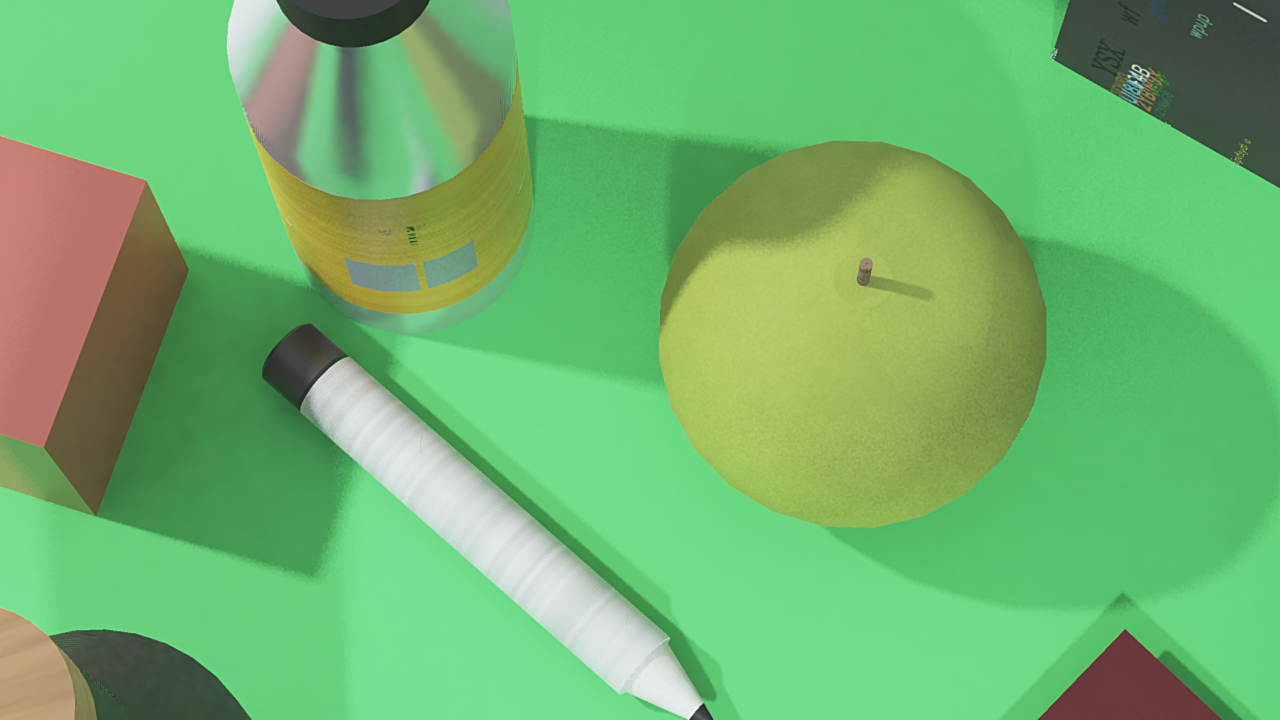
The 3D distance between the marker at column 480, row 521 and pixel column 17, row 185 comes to 12 cm.
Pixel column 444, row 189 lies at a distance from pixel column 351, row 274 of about 5 cm.
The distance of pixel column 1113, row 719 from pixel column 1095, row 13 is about 15 cm.
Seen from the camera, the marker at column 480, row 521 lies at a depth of 64 cm.
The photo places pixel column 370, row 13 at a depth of 53 cm.
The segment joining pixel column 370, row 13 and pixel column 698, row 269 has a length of 11 cm.
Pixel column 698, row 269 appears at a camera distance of 61 cm.
